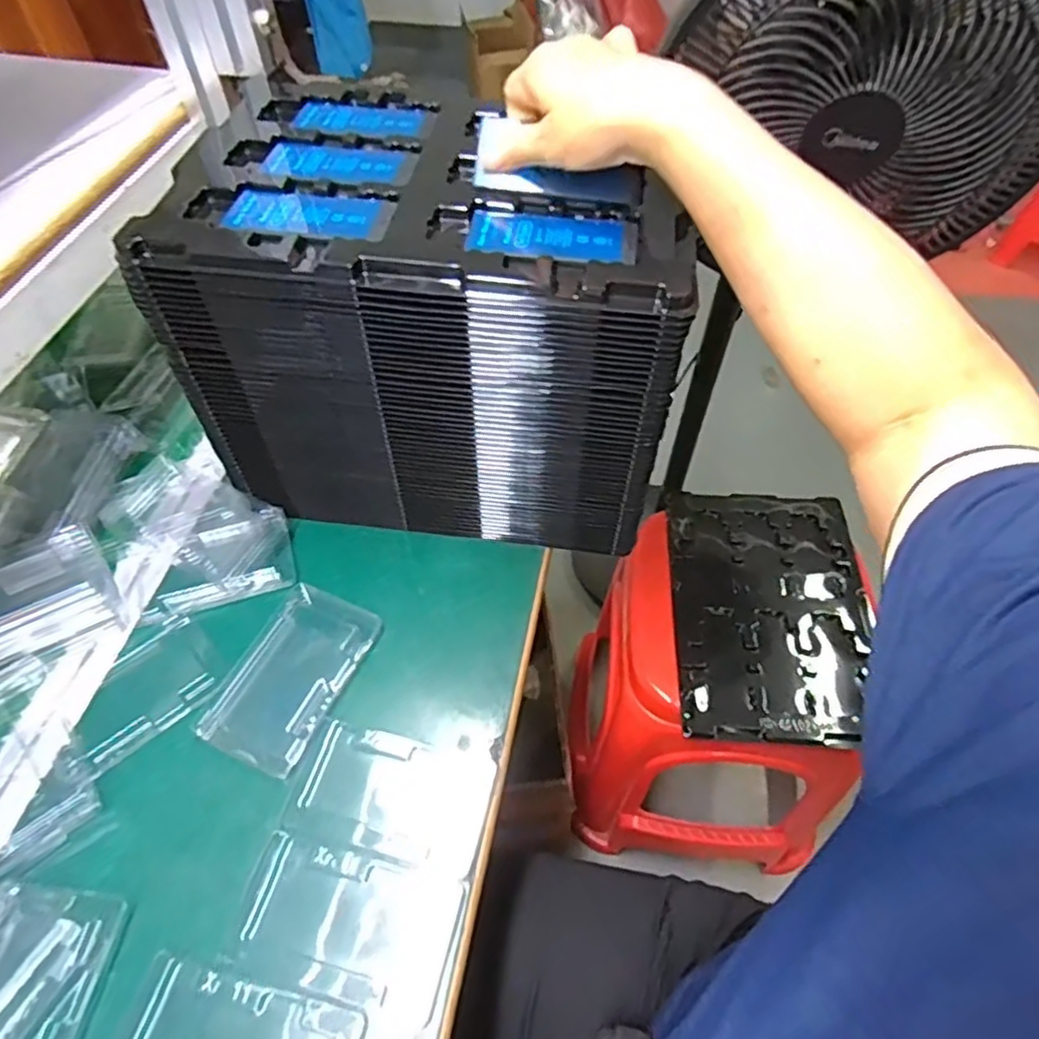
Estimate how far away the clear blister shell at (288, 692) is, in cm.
49.4
